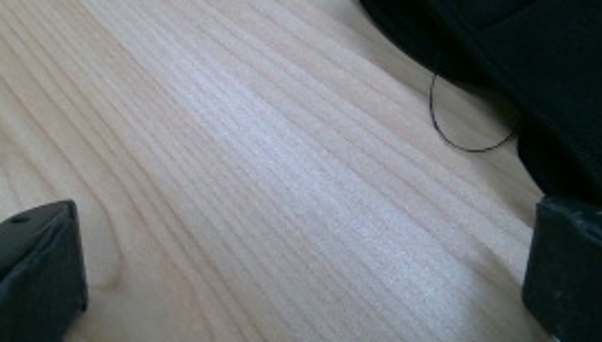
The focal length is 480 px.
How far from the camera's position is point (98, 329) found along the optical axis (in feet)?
0.297

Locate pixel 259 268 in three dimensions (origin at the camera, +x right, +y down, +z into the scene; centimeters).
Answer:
(-0.9, 2.1, 10.0)

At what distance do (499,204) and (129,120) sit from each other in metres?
0.090

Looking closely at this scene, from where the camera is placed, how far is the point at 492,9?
12.6 cm

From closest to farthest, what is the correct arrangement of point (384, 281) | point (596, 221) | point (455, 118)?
point (596, 221)
point (384, 281)
point (455, 118)

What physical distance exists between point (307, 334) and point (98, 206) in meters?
0.053

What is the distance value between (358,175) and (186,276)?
0.150 ft

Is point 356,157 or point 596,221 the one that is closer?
point 596,221

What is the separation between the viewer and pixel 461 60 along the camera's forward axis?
13.0 cm

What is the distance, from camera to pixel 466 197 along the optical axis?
0.373 ft

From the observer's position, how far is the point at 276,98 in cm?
12.3

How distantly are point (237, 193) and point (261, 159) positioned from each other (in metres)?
0.010

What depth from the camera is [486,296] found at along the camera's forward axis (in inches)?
4.04

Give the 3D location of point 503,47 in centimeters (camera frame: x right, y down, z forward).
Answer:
(4.9, -3.0, 12.2)

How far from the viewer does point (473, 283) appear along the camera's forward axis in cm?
10.4

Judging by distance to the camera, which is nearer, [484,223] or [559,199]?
[559,199]

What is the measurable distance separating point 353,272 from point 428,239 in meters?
0.019

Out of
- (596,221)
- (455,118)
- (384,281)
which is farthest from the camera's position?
(455,118)

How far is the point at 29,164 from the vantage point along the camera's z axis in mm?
107

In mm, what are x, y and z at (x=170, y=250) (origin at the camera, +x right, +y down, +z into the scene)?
(-28, 17, 100)

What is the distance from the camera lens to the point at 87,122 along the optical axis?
0.114 metres

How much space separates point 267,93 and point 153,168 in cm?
3.5
